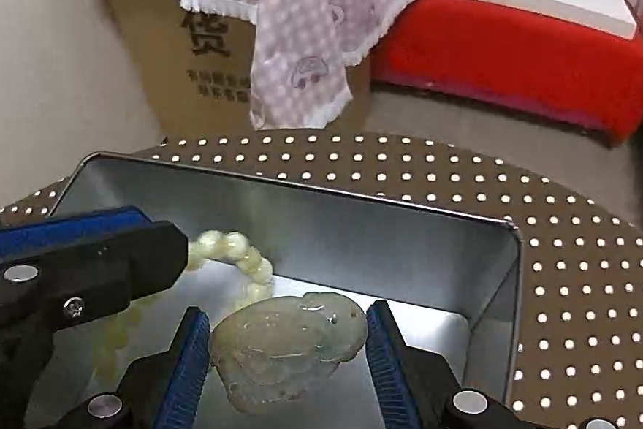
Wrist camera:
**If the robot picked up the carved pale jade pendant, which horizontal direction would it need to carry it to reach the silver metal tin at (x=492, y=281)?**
Right.

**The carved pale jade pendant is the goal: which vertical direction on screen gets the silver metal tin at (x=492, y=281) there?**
Down.

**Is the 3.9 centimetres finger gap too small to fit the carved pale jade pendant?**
No.

